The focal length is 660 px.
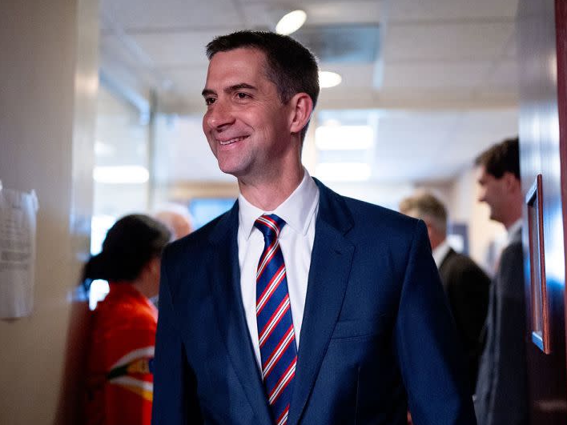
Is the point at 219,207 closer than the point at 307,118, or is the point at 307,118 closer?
the point at 307,118

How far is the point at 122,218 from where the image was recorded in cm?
259

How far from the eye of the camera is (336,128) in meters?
6.81

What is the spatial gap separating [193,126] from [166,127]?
5.64 ft

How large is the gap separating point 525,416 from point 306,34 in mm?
2279

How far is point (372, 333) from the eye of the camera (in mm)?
1342

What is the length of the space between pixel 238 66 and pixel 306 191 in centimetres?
33

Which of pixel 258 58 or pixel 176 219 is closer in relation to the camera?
pixel 258 58

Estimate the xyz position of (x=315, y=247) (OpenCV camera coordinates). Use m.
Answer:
(0.07, 0.08, 1.42)

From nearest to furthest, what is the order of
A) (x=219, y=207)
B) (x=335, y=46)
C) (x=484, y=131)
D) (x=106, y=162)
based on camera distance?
(x=335, y=46) < (x=106, y=162) < (x=484, y=131) < (x=219, y=207)

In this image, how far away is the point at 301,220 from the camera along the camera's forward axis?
59.2 inches

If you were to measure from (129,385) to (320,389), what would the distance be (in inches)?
41.4

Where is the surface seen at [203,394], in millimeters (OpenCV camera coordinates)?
(-171, 392, 1416)

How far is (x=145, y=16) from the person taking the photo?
335cm

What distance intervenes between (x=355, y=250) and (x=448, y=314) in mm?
235

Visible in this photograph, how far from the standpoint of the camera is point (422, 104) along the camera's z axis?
16.0 ft

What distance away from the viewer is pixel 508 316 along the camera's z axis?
225 cm

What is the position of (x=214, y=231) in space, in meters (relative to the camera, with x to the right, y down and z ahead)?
(-0.16, 0.05, 1.56)

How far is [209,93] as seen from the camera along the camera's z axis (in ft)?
5.05

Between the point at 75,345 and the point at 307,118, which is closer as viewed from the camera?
the point at 307,118

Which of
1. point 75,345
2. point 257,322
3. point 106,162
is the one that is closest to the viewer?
point 257,322

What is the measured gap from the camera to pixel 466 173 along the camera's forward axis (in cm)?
990

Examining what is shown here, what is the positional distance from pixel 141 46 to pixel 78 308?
2077 mm
